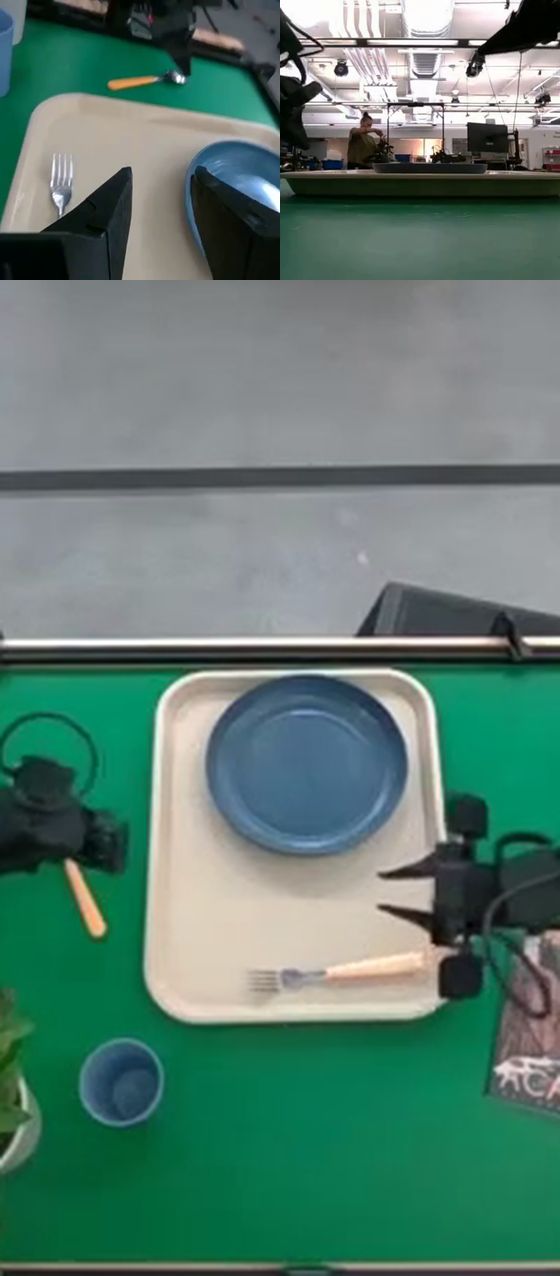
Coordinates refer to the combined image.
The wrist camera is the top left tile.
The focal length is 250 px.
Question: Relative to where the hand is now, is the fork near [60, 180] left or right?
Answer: Left.

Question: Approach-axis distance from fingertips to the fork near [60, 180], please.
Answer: 169mm.

